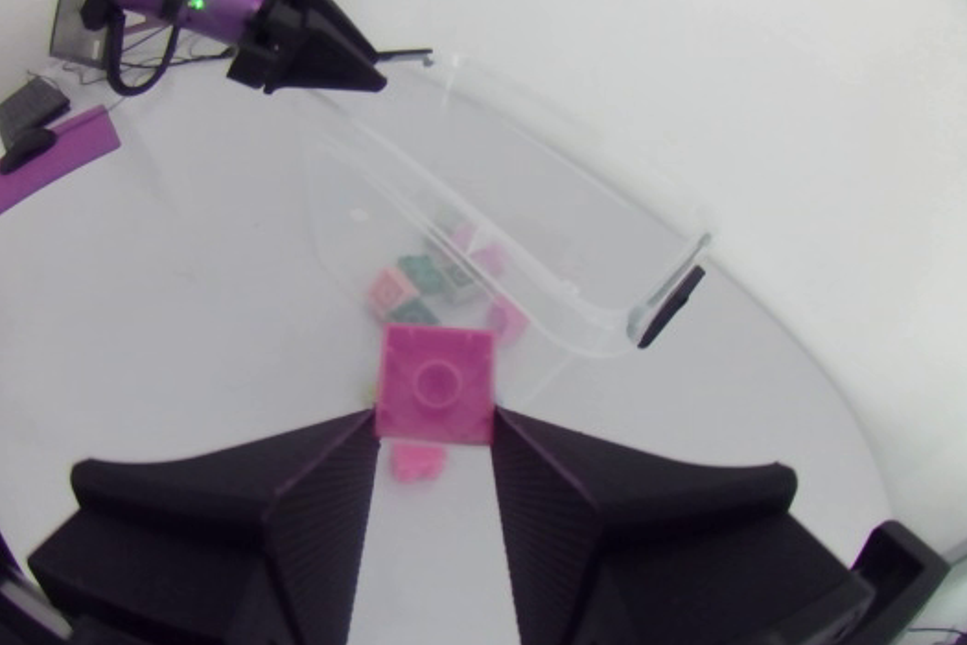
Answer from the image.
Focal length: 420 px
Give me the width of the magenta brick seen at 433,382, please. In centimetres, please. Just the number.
2.8

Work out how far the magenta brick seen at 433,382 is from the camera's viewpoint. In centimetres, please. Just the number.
10.3

